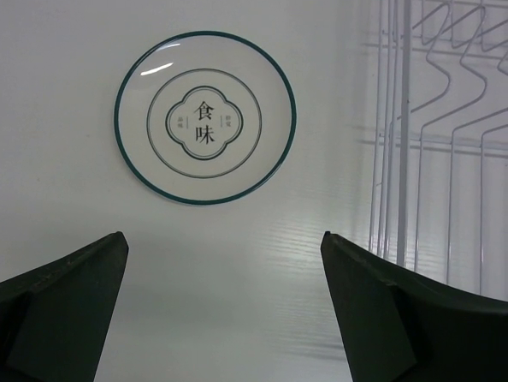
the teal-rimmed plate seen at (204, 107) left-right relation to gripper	Left.
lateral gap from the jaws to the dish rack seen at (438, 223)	211 millimetres to the right.
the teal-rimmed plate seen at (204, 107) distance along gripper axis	218 millimetres.
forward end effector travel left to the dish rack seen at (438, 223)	115 millimetres.
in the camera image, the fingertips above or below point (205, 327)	Above.
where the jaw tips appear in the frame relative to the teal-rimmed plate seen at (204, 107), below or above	Below.
